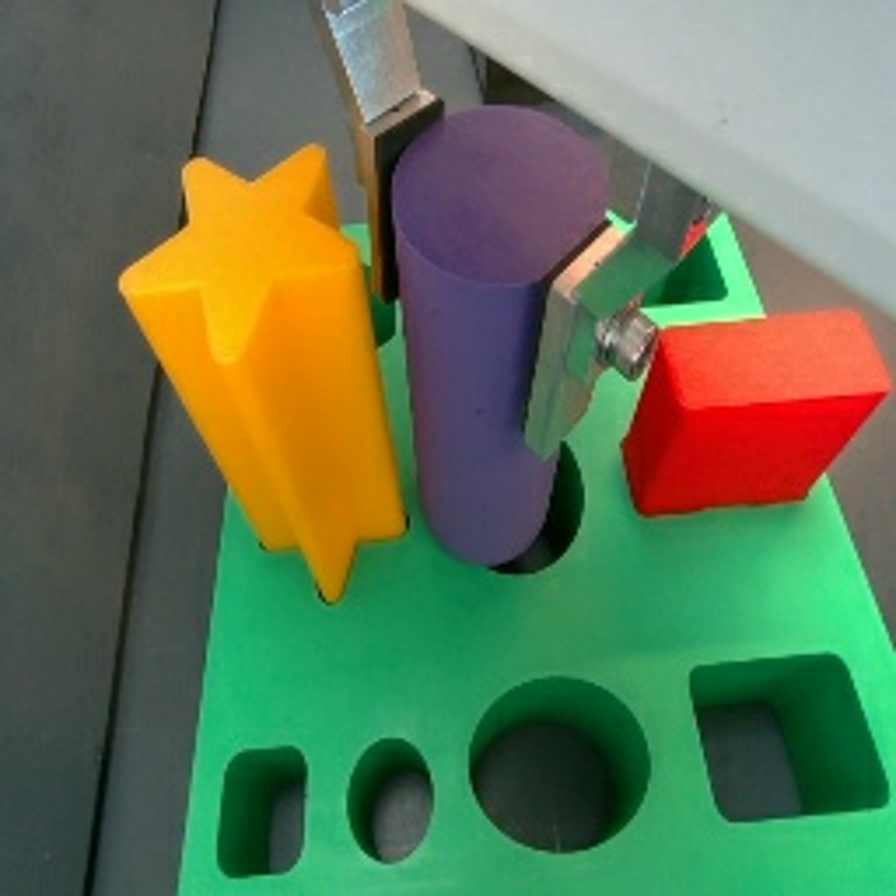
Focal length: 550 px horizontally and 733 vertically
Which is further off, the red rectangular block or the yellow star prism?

The red rectangular block, by depth.

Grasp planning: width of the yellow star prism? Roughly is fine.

roughly 52 millimeters

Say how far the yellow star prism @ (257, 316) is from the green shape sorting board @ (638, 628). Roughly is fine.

That's roughly 143 millimeters.

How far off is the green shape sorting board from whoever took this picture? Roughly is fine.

It's 185 millimeters away.

